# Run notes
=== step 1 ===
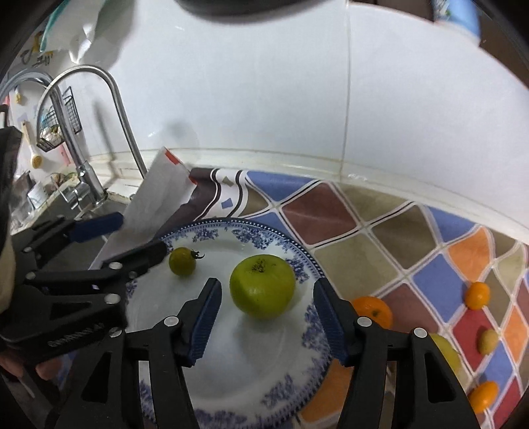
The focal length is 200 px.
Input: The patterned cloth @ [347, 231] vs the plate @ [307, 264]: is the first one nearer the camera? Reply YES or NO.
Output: NO
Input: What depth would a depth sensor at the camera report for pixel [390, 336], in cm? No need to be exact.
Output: 7
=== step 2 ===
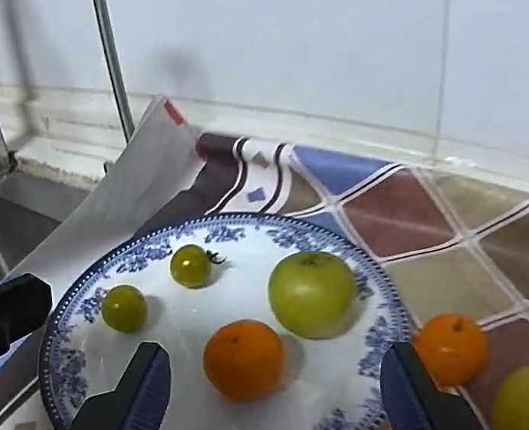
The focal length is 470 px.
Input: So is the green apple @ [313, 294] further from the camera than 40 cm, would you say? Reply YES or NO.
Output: NO
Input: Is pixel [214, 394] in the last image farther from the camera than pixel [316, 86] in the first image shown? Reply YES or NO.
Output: YES
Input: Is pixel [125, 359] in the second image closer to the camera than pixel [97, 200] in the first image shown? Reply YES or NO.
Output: YES
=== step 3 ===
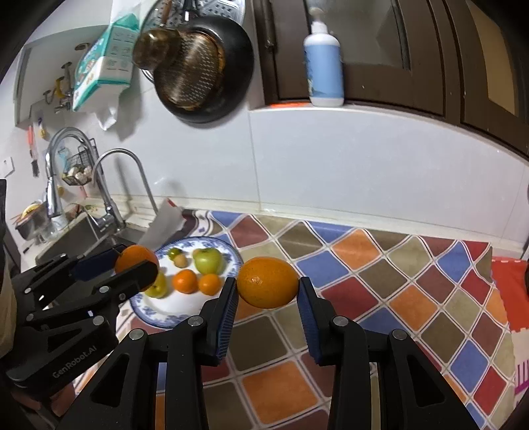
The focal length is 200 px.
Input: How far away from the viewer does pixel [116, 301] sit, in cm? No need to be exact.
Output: 9
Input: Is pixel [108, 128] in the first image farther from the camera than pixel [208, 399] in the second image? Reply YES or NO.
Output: YES
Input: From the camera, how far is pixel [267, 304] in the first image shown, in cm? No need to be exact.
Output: 13
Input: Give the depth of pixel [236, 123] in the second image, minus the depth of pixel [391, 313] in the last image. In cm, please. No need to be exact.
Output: 18
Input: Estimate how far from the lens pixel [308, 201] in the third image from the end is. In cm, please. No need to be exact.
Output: 23
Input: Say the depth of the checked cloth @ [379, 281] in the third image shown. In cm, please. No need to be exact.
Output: 29
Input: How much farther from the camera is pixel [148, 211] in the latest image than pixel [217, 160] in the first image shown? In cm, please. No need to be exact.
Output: 29
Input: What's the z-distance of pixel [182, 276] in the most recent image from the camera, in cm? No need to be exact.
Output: 30
